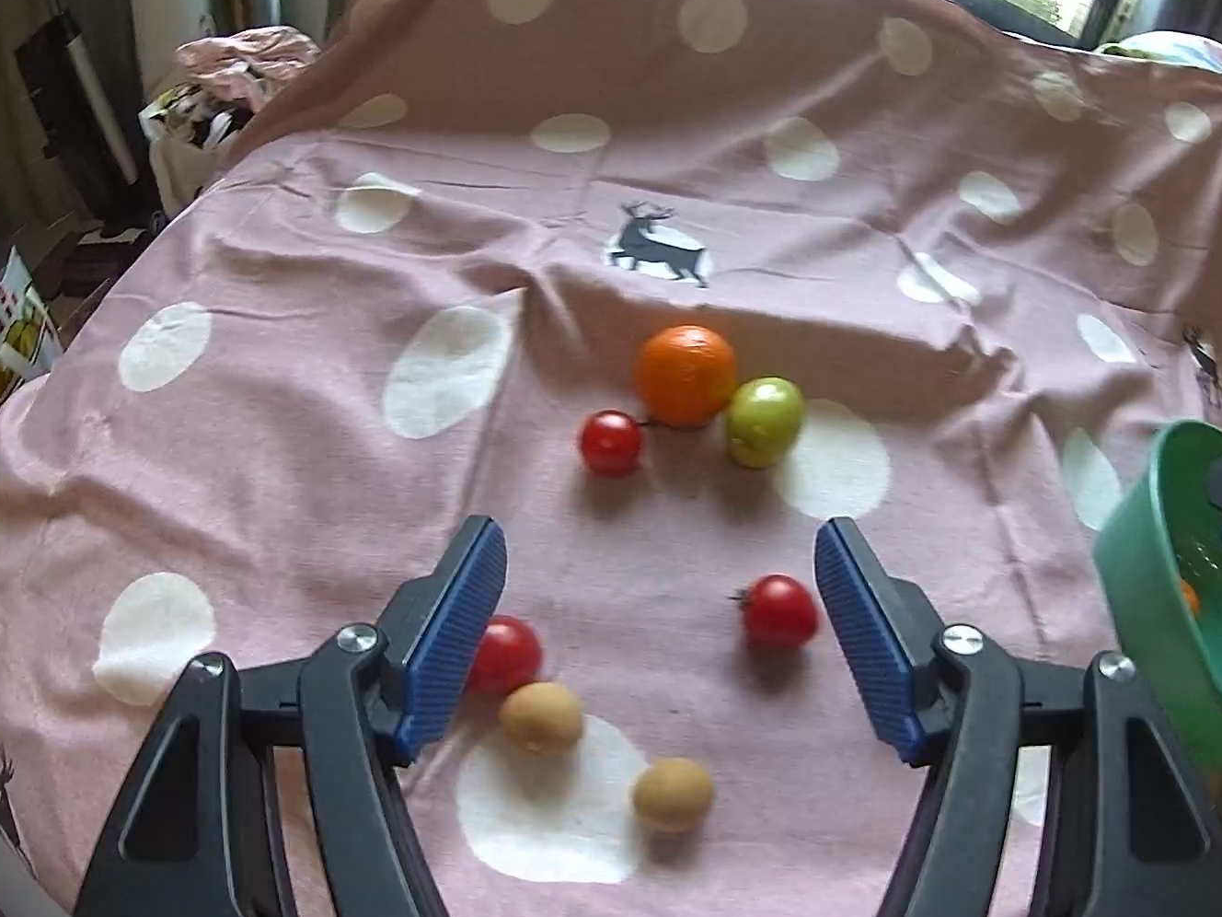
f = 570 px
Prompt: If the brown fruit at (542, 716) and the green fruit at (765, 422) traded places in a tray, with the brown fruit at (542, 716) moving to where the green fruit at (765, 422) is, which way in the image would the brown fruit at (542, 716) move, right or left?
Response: right

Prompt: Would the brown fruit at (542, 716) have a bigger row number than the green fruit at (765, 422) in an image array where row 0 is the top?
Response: yes

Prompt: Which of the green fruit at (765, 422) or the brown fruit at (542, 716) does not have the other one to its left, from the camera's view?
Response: the brown fruit

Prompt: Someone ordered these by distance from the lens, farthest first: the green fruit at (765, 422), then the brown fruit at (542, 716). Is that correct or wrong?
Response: correct

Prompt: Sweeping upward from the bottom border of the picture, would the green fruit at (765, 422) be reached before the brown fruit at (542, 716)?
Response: no

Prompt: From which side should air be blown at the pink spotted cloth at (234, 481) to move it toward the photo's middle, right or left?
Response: left

